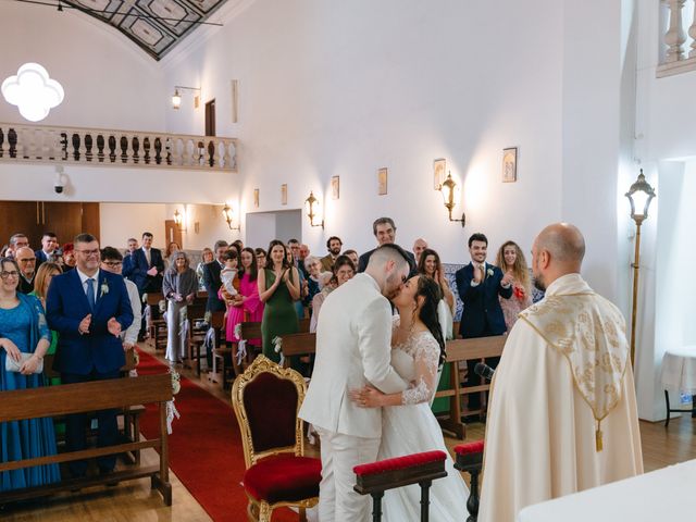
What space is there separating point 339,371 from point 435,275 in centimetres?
316

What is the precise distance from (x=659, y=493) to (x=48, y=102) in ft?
36.4

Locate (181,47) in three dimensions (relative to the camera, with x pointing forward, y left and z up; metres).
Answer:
(18.45, 4.56, 5.84)

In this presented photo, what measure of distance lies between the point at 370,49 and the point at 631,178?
5370mm

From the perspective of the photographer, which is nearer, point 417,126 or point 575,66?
point 575,66

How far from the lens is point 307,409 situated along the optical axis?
3197mm

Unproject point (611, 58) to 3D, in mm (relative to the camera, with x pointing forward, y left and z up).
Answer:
(6504, -2541, 1955)

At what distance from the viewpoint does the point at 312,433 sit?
587 centimetres

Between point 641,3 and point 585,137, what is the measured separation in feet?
4.37

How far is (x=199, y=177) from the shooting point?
15664 millimetres

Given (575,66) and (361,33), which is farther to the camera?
(361,33)

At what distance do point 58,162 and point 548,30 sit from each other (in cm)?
1048

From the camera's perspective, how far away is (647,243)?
6.57 metres

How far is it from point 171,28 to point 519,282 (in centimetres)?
1432

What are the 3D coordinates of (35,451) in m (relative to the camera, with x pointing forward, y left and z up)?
(4.55, 2.11, -1.29)

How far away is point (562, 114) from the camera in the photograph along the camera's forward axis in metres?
7.05

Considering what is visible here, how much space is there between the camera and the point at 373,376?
301 cm

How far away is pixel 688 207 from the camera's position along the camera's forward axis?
672cm

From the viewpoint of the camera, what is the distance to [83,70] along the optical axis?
1872cm

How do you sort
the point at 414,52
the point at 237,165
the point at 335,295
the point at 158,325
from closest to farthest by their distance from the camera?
the point at 335,295 → the point at 414,52 → the point at 158,325 → the point at 237,165

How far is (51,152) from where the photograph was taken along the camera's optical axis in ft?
46.2

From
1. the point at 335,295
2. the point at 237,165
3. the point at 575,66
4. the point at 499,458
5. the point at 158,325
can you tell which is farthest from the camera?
the point at 237,165

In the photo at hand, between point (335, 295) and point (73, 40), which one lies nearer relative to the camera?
point (335, 295)
